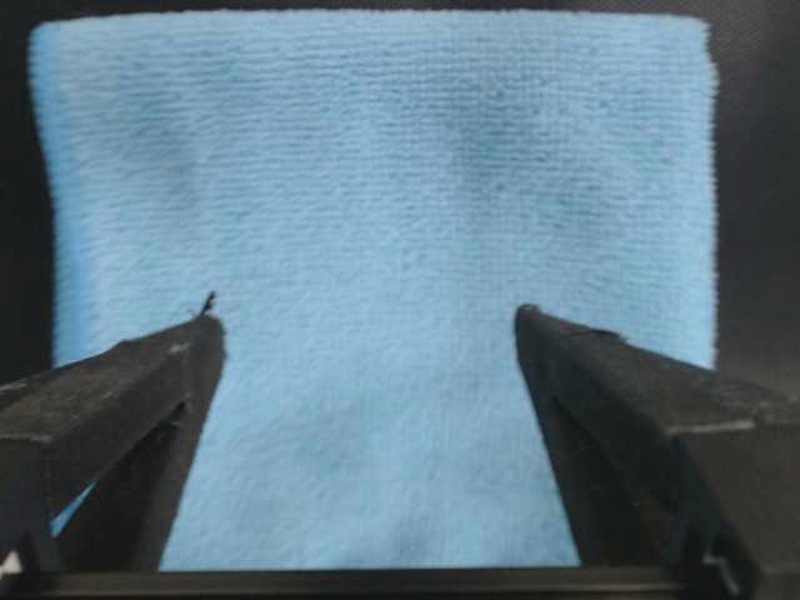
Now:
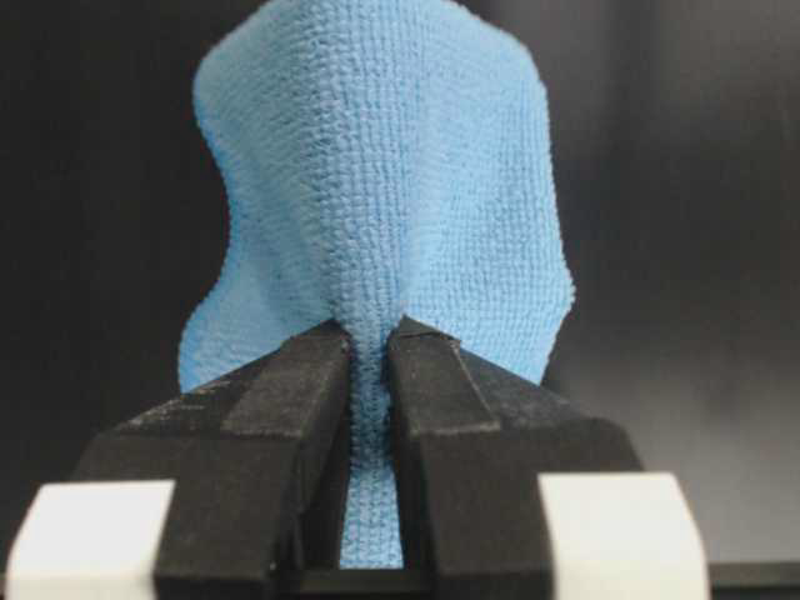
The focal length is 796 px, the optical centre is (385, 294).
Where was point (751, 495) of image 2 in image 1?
out of view
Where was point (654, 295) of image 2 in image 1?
out of view
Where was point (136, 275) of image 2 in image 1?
out of view
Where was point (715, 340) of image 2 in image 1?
out of view
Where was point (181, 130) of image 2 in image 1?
out of view
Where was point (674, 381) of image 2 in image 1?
out of view
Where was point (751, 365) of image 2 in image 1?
out of view
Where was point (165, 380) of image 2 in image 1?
out of view
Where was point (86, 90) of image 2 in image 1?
out of view
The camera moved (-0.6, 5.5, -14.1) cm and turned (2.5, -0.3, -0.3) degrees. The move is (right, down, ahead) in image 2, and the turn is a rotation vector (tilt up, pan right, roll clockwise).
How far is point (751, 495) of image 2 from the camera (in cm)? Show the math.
In image 1: out of view, so can't triangulate
Depth by eye ≈ 33.6 cm
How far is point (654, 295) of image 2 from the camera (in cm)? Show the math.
In image 1: out of view, so can't triangulate
Depth by eye ≈ 31.3 cm
